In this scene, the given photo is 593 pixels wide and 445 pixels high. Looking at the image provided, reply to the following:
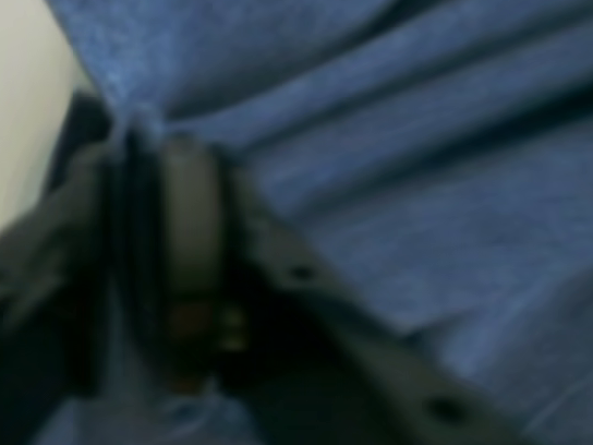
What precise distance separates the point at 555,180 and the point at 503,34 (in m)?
0.039

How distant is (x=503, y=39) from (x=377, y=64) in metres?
0.033

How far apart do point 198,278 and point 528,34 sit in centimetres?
11.1

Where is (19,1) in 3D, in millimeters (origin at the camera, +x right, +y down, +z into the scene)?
(-78, -63, 156)

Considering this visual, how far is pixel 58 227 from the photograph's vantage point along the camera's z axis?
91 mm

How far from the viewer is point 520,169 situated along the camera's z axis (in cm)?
16.6

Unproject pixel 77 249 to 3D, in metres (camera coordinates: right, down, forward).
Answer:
(-0.034, 0.004, 0.088)

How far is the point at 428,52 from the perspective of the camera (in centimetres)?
15.2

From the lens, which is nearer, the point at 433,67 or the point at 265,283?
the point at 265,283

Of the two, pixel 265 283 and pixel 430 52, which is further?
pixel 430 52

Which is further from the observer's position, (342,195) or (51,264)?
(342,195)

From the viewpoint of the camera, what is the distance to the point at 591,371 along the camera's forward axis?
0.588 ft

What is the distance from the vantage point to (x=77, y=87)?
0.160 metres

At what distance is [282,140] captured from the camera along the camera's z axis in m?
0.144

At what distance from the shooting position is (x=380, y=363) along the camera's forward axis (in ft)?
0.239

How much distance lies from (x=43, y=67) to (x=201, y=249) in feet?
0.324

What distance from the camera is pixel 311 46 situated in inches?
5.92

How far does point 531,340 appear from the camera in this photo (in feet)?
0.571

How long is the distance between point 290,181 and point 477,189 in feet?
0.161

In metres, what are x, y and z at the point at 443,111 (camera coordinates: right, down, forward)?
(0.034, -0.027, 0.155)
